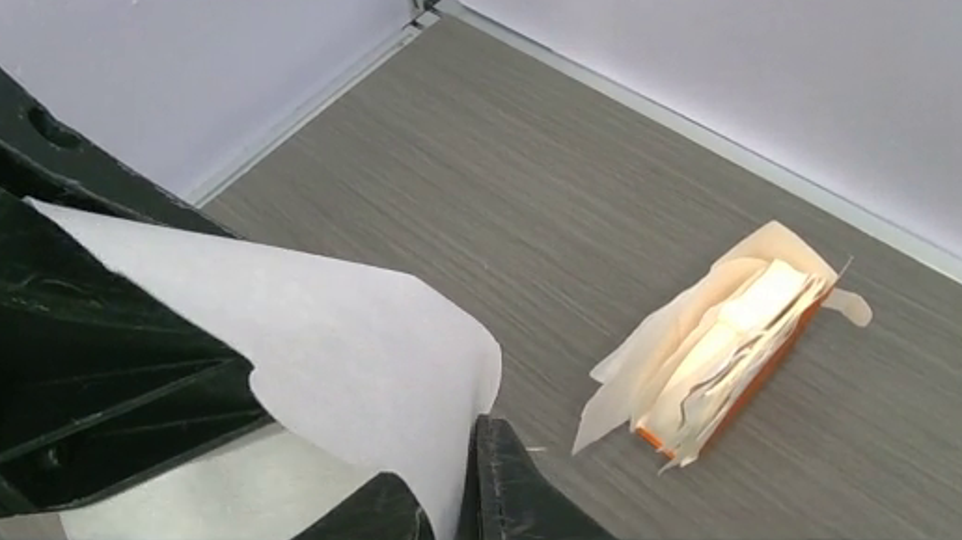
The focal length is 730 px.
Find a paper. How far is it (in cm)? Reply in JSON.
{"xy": [675, 377], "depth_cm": 49.6}
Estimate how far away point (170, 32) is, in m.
0.693
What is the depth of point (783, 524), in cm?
50.6
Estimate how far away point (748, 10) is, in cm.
57.9
